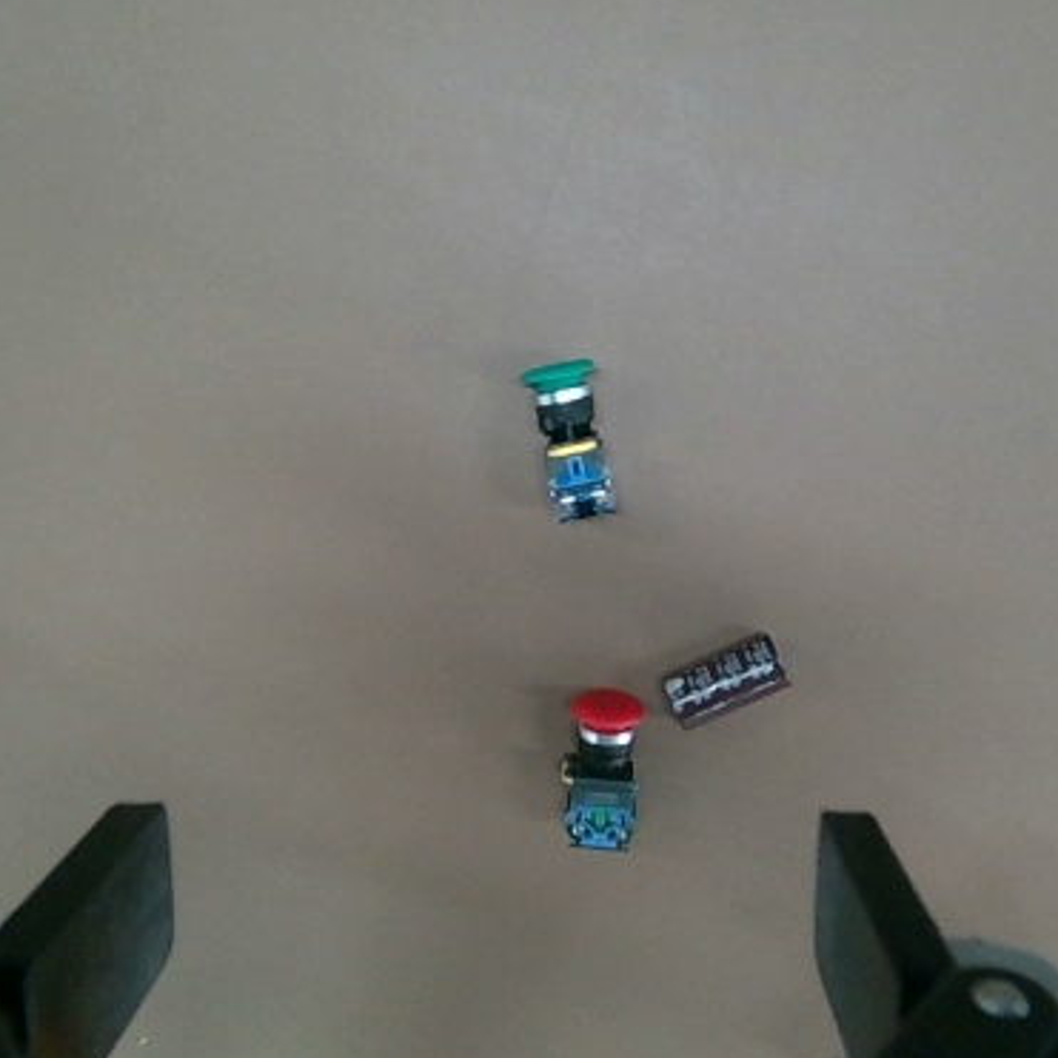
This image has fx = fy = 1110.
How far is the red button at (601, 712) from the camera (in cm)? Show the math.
Actual span ≈ 3.7 cm
Edge pixels: (574, 712), (645, 712)
Apparent span = 645 − 574 = 71 px
Depth = focal length × actual span ÷ apparent span = 1110 × 3.7 ÷ 71 = 57.8 cm
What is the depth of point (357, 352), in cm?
58.0
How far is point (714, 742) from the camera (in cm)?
59.6
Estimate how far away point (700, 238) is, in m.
0.567
